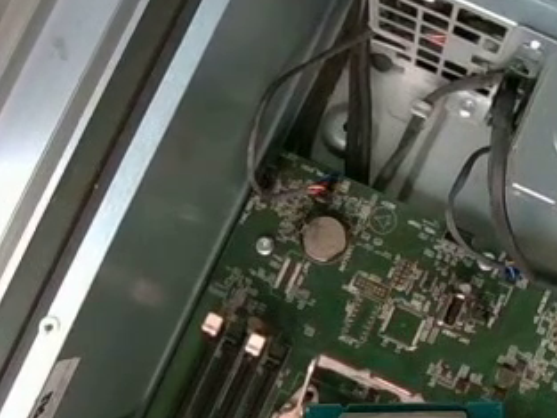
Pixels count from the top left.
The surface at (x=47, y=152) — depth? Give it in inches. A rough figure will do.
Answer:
14
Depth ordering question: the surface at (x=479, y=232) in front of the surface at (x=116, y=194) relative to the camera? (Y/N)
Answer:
N.
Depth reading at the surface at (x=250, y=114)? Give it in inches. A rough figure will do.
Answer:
11
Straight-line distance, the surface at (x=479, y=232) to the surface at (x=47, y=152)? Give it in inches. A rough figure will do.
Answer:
8
